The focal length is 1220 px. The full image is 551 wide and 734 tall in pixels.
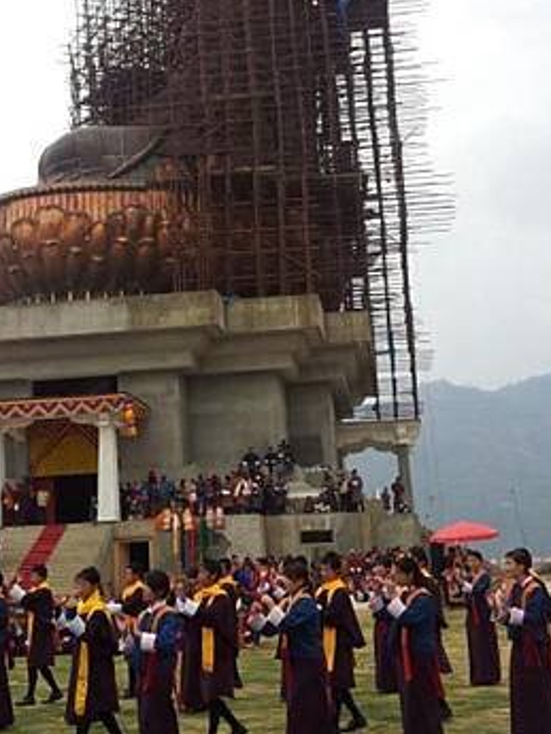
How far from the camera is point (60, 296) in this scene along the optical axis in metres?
28.7

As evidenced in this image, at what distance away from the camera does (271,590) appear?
1528cm

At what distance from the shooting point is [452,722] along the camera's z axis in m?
10.4

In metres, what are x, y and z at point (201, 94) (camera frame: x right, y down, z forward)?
(-1.90, -6.99, 30.89)

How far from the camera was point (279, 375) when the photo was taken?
27885 mm

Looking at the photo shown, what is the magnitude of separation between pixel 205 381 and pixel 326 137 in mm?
9028

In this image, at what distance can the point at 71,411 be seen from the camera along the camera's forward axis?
2499 centimetres

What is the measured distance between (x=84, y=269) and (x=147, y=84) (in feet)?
32.1

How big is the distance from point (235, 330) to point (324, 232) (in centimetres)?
640

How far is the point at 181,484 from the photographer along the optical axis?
25249 millimetres

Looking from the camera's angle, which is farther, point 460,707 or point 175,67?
point 175,67

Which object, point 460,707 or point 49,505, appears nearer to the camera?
point 460,707

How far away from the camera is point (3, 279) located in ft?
96.6

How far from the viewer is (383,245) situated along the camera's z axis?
33621mm

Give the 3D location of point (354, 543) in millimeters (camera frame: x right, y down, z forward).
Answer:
(1487, 3347, 23653)

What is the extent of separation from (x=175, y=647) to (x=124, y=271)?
2128 centimetres

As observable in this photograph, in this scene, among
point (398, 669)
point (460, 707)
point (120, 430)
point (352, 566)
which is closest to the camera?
point (398, 669)

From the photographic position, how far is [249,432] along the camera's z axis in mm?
27447

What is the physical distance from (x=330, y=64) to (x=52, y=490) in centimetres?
1364

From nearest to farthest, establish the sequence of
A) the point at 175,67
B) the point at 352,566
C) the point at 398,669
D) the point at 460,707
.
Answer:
the point at 398,669
the point at 460,707
the point at 352,566
the point at 175,67

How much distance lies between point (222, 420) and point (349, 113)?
11.8 metres

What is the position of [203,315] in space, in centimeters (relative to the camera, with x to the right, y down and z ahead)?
(-150, -106, 2530)
